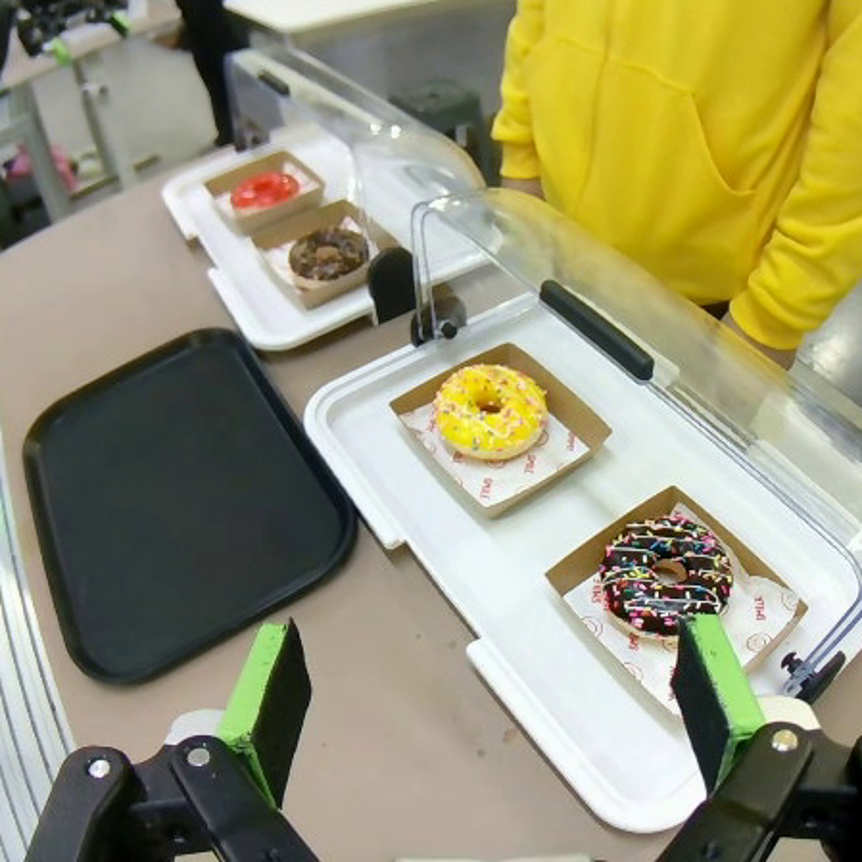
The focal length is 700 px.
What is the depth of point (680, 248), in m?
0.632
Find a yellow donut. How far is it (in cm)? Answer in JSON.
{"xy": [488, 406], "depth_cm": 60.1}
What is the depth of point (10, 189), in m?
1.874
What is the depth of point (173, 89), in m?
2.270
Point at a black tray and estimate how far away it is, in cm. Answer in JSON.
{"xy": [191, 507], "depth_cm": 57.4}
